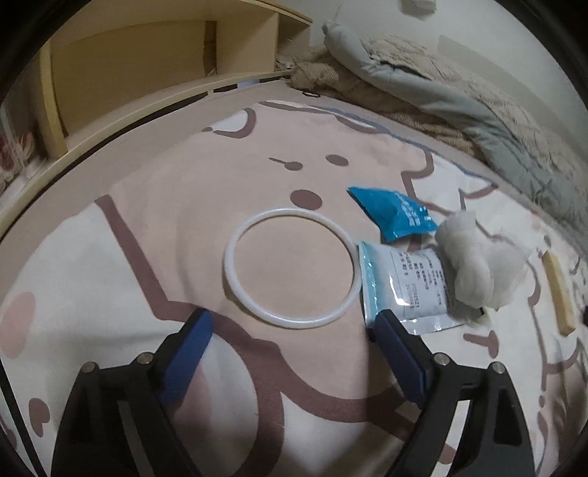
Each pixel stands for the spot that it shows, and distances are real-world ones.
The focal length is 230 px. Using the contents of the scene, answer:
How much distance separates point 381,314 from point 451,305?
0.210 ft

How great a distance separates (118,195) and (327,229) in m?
0.144

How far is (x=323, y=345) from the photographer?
0.320 feet

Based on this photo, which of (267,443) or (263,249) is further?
(263,249)

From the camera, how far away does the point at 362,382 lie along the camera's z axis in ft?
0.289

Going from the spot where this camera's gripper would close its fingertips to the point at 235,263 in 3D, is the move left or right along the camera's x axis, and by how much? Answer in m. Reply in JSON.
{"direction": "left", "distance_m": 0.029}

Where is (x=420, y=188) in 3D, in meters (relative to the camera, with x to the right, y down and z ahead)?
(0.140, -0.068, 0.209)

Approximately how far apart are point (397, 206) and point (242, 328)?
0.480 ft

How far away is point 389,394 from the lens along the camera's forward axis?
0.277ft

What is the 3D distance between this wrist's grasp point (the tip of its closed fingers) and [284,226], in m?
0.051

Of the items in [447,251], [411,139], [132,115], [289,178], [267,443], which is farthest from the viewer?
[411,139]

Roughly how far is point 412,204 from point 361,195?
1.84 inches

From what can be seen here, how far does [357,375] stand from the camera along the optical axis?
9.0 cm

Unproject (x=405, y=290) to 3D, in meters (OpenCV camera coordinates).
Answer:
(0.068, 0.023, 0.122)

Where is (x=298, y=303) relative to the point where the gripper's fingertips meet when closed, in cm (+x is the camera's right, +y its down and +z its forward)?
(0.4, -0.9, -2.1)

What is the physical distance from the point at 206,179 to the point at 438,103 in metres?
0.565

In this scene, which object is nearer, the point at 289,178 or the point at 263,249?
the point at 263,249

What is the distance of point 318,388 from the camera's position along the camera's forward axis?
8.4 cm

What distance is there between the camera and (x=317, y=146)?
22.6 cm

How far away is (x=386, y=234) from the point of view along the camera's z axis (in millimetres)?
156

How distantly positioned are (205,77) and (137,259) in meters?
0.805

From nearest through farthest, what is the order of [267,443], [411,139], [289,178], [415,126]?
[267,443], [289,178], [411,139], [415,126]

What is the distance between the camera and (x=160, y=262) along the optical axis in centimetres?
10.2

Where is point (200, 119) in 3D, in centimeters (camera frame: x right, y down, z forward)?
(-12.2, -17.7, 24.7)

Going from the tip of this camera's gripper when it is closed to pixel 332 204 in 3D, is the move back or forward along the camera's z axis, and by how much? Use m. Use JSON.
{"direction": "forward", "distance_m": 0.037}

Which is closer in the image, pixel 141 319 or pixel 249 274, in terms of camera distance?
pixel 141 319

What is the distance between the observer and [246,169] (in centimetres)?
17.1
